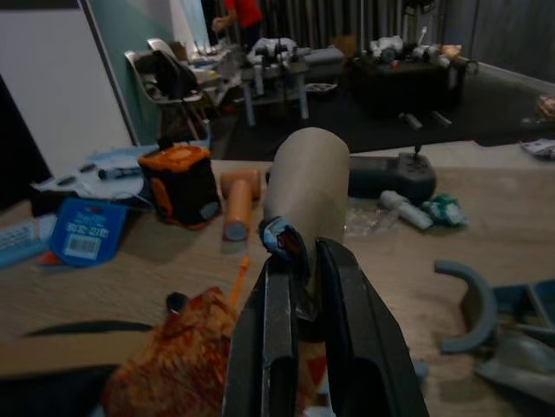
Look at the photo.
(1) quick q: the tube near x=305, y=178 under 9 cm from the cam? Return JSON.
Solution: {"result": false}
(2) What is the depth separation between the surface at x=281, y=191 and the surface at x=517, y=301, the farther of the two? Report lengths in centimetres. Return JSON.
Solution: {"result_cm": 14.3}
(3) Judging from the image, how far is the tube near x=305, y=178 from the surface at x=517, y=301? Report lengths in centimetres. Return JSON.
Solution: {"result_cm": 22.7}
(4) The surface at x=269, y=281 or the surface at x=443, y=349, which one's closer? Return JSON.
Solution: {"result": "surface at x=269, y=281"}
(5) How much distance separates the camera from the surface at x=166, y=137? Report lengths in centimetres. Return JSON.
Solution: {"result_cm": 46.6}
